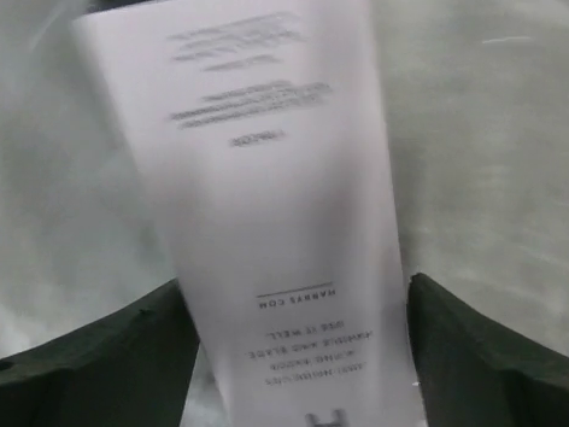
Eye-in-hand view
Input: How far would I have to move to get from the spot at pixel 182,214 to the spot at pixel 493,374 in a straight line? [inches]
Output: 2.8
Input: Would you say the spot at pixel 68,64 sits under 2.8 inches away from the camera? Reply YES or NO.
Output: NO
Input: Figure out whether the spot at pixel 182,214 or the spot at pixel 254,376 is nearer the camera.
Output: spot at pixel 182,214
Input: the spot at pixel 315,350 further than 3 inches from cam
Reply YES or NO.
Output: YES
Input: Which is nearest the camera out of the spot at pixel 493,374 and the spot at pixel 332,302?
Output: spot at pixel 493,374
